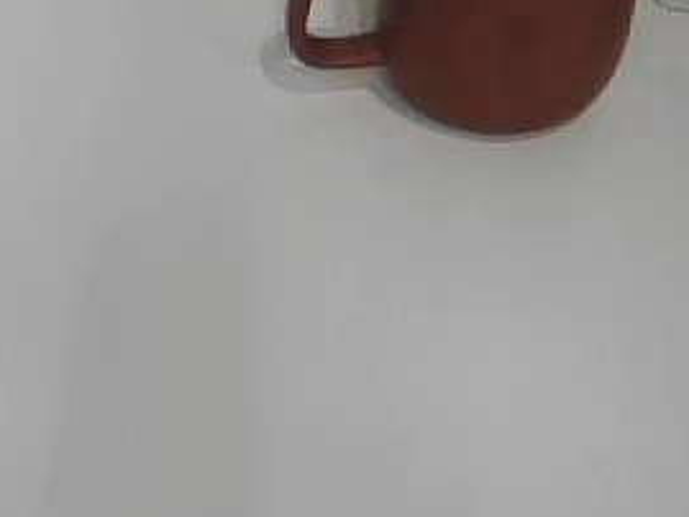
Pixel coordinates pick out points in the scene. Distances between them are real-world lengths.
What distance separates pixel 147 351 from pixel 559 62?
16.6 centimetres

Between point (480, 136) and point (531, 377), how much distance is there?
0.363 feet

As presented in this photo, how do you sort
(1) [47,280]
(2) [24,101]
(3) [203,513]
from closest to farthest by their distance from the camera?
(3) [203,513] → (1) [47,280] → (2) [24,101]

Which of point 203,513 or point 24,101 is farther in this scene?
point 24,101

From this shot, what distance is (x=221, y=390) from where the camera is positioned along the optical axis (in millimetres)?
361

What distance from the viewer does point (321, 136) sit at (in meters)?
0.444

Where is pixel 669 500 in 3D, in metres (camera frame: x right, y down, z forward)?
(0.088, 0.066, 0.341)

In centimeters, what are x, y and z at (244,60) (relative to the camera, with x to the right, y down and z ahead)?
(-3.7, -7.3, 47.3)

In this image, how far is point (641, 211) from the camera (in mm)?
424

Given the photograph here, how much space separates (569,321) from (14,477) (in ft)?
0.561

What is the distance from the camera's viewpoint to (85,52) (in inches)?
18.54

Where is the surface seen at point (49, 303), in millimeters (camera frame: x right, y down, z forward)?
(-90, 14, 382)

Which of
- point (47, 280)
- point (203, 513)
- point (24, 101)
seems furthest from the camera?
point (24, 101)

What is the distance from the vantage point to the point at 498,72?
422mm

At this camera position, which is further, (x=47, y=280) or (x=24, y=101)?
(x=24, y=101)

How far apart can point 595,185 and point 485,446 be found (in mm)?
121

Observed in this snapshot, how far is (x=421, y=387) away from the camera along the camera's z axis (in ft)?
1.198

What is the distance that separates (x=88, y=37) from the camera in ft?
1.570

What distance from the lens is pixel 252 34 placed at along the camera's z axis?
485mm

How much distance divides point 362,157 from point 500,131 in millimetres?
50

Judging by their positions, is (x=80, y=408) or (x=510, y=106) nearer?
(x=80, y=408)

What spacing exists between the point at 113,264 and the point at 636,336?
16.3 centimetres

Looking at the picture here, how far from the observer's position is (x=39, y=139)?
0.435 metres
